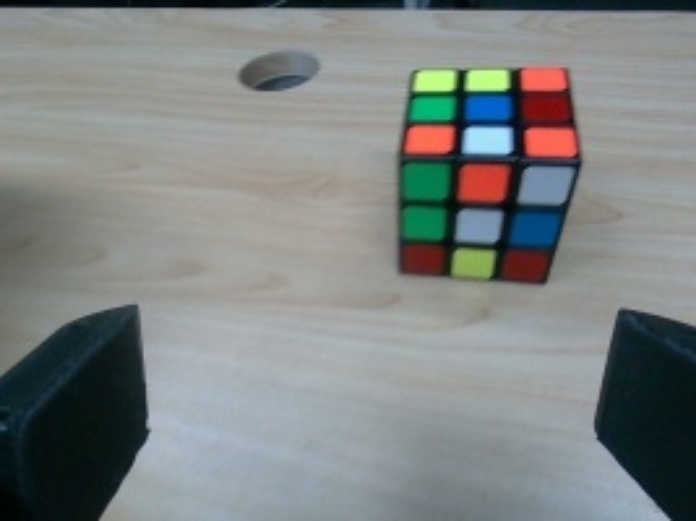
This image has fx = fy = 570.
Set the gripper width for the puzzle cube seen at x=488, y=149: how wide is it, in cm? ~5.4 cm
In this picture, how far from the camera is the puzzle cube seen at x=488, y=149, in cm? ~17.7 cm
